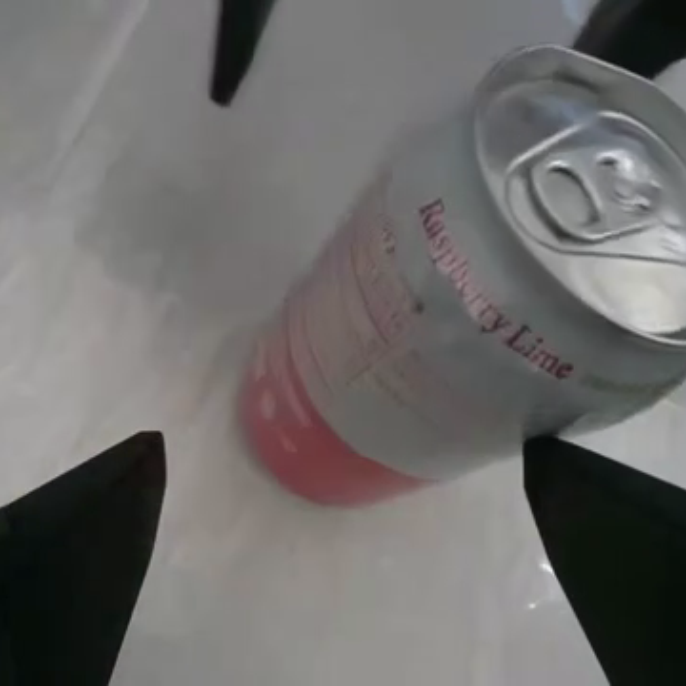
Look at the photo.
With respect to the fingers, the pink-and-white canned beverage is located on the right.
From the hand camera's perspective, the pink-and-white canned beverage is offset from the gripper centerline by 4 centimeters up.
